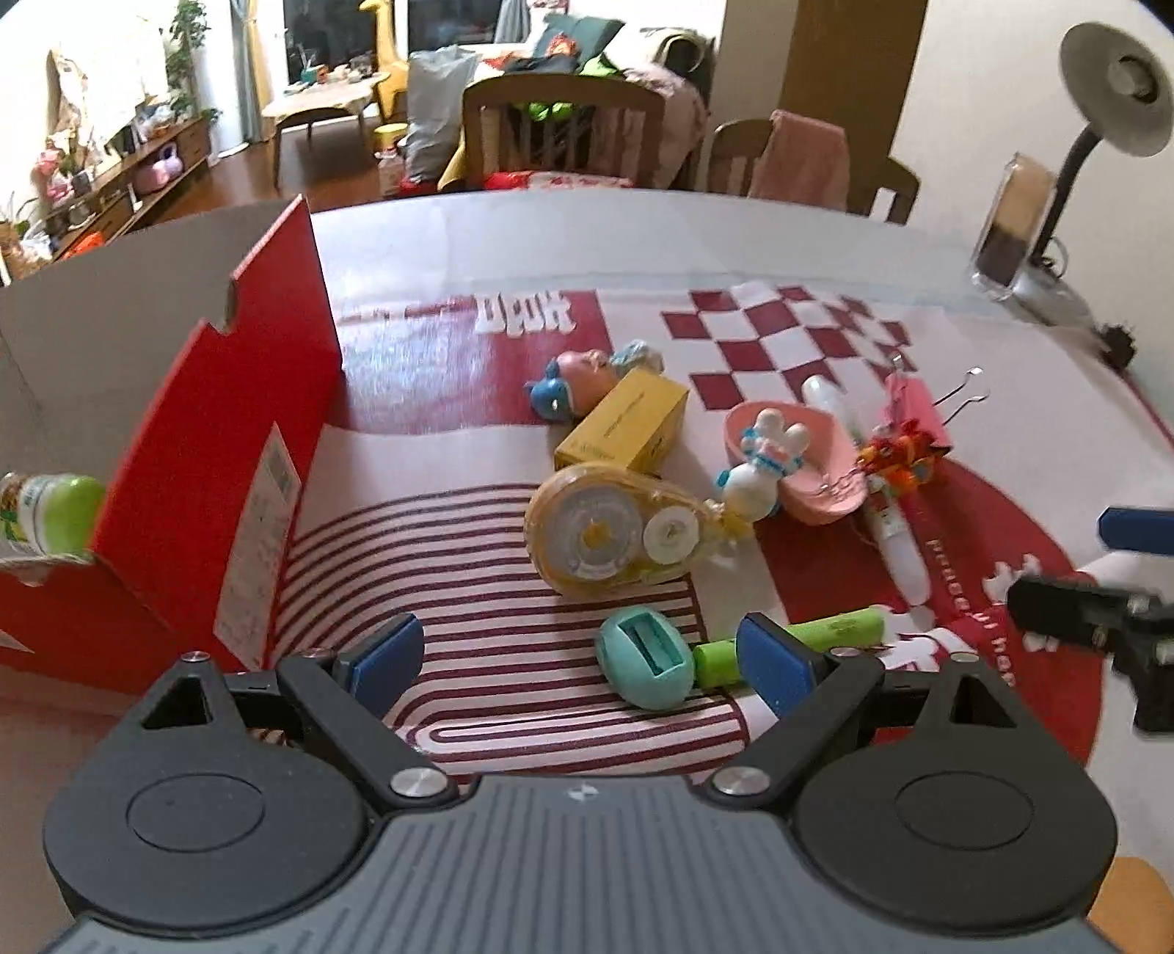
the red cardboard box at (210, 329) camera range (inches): 6
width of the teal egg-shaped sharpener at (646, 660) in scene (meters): 0.03
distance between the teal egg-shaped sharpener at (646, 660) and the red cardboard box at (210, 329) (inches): 7
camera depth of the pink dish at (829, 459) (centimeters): 25
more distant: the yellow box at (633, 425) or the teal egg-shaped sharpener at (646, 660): yellow box
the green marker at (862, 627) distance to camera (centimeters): 19
